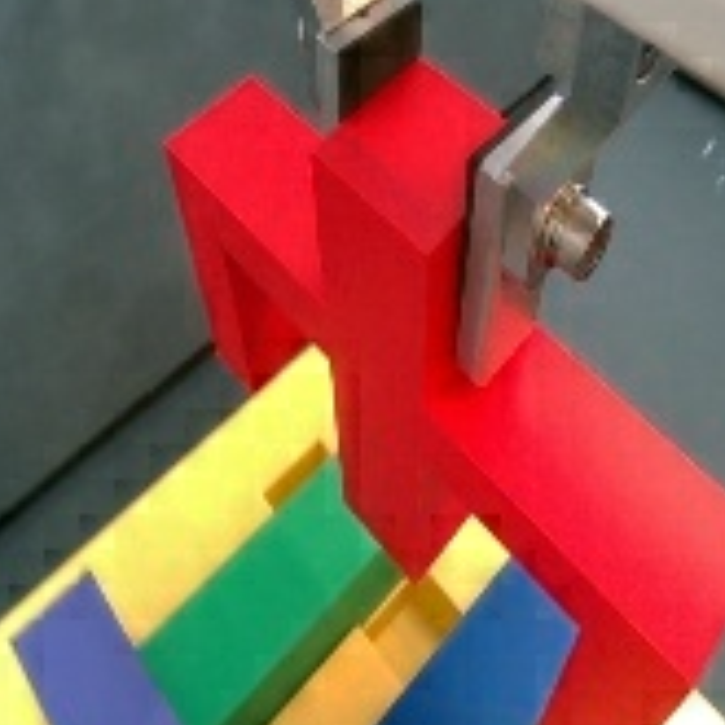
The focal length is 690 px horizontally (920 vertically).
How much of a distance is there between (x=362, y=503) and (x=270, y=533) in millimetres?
79

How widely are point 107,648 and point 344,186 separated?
0.159 meters

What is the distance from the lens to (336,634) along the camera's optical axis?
264 millimetres

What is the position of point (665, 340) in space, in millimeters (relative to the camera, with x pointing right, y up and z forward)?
(184, 10, 412)

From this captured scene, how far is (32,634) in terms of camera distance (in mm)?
227

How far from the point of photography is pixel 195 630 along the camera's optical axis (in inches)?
9.56

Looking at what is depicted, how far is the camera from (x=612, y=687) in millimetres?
132

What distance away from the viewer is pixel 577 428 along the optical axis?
5.38 inches

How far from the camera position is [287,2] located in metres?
0.432

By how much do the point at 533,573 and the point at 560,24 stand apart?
7.8cm

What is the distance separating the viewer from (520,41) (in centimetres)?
52.7

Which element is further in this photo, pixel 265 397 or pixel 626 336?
pixel 626 336

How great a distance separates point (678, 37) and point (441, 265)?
61mm

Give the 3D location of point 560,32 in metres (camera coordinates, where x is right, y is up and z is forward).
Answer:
(0.028, 0.035, 0.099)

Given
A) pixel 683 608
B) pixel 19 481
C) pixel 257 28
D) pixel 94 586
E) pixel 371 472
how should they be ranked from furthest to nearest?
pixel 257 28
pixel 19 481
pixel 94 586
pixel 371 472
pixel 683 608

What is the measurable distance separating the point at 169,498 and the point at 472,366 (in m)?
0.203

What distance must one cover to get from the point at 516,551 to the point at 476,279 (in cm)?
4.5

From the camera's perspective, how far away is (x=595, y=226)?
10.9cm

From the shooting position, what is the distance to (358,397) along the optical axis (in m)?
0.161

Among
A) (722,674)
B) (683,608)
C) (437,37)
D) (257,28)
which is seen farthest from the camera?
(437,37)

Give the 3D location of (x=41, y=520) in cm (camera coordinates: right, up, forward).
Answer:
(-16.8, -6.3, 36.2)

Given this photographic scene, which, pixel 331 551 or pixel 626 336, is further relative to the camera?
pixel 626 336

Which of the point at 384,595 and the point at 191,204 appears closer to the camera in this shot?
the point at 191,204
